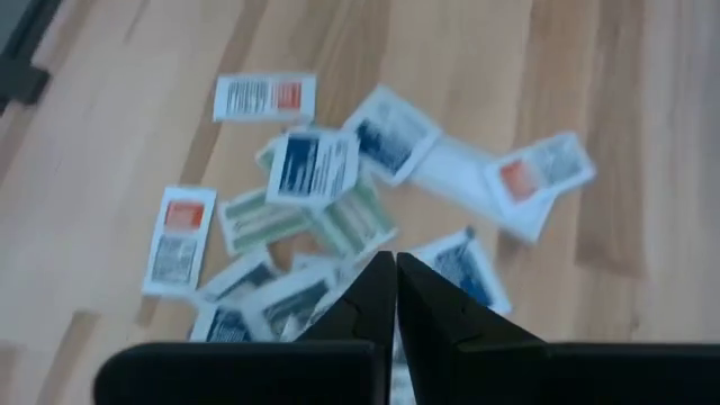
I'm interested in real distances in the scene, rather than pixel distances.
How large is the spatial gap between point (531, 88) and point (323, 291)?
17.9 cm

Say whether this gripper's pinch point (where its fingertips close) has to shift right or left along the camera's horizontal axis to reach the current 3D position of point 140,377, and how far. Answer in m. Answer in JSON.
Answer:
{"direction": "left", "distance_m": 0.032}

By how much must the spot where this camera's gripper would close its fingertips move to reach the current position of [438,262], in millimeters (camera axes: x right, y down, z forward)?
(32, 14, 93)

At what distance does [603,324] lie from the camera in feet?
0.635

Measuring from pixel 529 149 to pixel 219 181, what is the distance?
18.7 centimetres

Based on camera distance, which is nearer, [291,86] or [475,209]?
[475,209]

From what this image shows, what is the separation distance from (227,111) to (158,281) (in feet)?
0.357

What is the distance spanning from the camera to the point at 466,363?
5.4 cm

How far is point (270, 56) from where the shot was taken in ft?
0.785

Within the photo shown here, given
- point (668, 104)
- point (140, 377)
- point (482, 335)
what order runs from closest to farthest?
point (140, 377) < point (482, 335) < point (668, 104)

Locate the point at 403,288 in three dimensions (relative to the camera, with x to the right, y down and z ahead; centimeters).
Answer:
(1.0, 2.0, 8.8)

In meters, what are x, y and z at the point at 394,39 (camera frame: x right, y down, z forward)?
(0.022, -0.108, 0.241)

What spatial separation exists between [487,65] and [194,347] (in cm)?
24.5

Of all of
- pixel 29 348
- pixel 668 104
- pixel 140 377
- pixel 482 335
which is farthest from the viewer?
pixel 668 104

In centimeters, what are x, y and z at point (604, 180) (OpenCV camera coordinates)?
(14.4, -1.4, 21.4)

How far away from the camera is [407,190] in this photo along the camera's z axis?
214 millimetres

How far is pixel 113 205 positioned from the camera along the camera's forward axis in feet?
0.706

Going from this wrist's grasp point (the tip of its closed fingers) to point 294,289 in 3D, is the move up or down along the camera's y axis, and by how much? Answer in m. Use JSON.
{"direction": "down", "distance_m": 0.025}

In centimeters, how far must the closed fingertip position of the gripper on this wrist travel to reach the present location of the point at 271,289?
10.0

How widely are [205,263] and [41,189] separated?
11.5 centimetres

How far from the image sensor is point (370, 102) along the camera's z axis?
0.229 m

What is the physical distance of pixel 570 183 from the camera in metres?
0.213

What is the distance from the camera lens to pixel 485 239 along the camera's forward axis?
8.11 inches

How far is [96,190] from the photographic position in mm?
218

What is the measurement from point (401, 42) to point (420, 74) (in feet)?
0.090

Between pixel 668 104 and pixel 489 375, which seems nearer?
pixel 489 375

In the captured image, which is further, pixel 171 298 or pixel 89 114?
pixel 89 114
